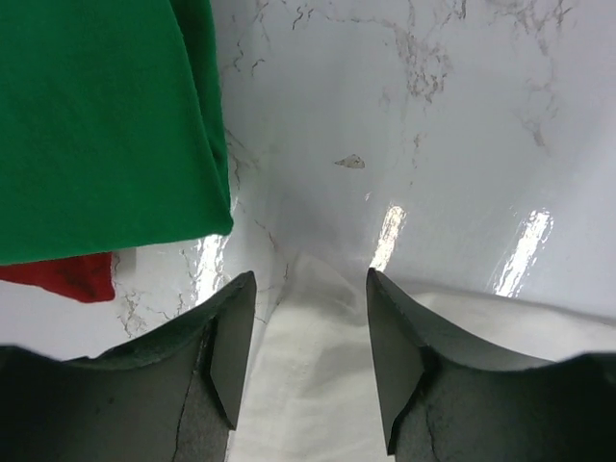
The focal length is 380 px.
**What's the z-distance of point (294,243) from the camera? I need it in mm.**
164mm

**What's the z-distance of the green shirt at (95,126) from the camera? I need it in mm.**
95mm

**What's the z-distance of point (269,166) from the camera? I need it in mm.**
152mm

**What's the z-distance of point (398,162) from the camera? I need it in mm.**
152mm

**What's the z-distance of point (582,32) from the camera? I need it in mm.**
137mm

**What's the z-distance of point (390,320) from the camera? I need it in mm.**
100mm

